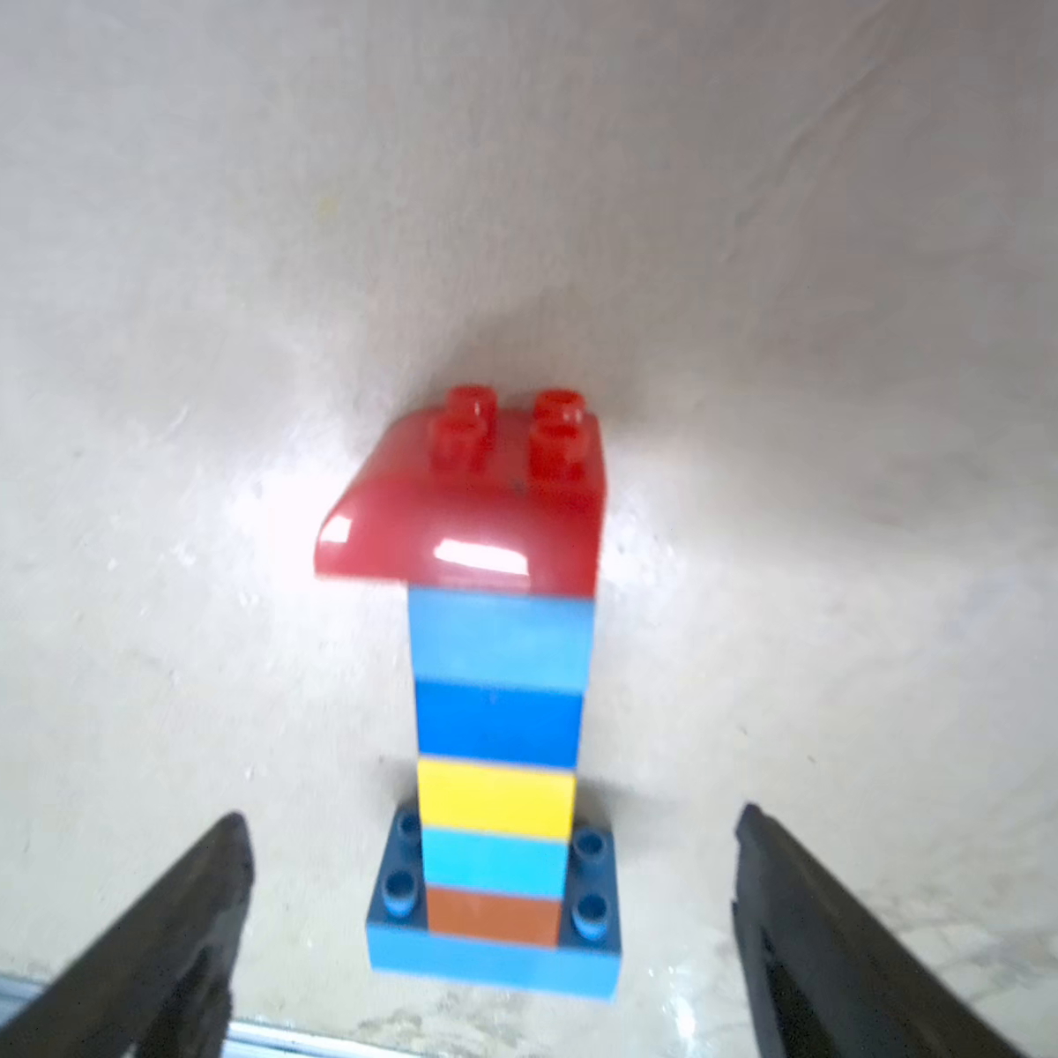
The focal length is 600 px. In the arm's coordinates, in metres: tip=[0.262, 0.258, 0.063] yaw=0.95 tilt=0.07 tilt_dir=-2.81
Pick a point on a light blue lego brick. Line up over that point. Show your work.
Light blue lego brick: pixel (481, 641)
Spot straight below the gripper: (509, 753)
Offset right in the image ≈ -0.004 m
Offset up in the image ≈ 0.025 m
Image right, in the arm's axes = (cos(yaw), sin(yaw)) = (cos(0.95), sin(0.95)) = (0.582, 0.813)
Image up, in the arm's axes = (-sin(yaw), cos(yaw)) = (-0.813, 0.582)
Move = offset right × image right + offset up × image up = -0.004 × (0.582, 0.813) + 0.025 × (-0.813, 0.582) = (-0.023, 0.011) m
New position = tip + move = (0.262, 0.258) + (-0.023, 0.011) = (0.239, 0.269) m
Length of the move = √((-0.023)² + 0.011²) = 0.025 m
Already lined up (within 0.02 m)? 0.025 ≥ 0.02, so no
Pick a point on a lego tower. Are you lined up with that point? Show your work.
Lego tower: pixel (469, 509)
Spot straight below the gripper: (509, 753)
Offset right in the image ≈ -0.006 m
Offset up in the image ≈ 0.050 m
Image right, in the arm's axes = (cos(yaw), sin(yaw)) = (cos(0.95), sin(0.95)) = (0.582, 0.813)
Image up, in the arm's axes = (-sin(yaw), cos(yaw)) = (-0.813, 0.582)
Move = offset right × image right + offset up × image up = -0.006 × (0.582, 0.813) + 0.050 × (-0.813, 0.582) = (-0.044, 0.024) m
New position = tip + move = (0.262, 0.258) + (-0.044, 0.024) = (0.218, 0.282) m
Length of the move = √((-0.044)² + 0.024²) = 0.050 m
Lined up (within 0.02 m)? 0.050 ≥ 0.02, so no
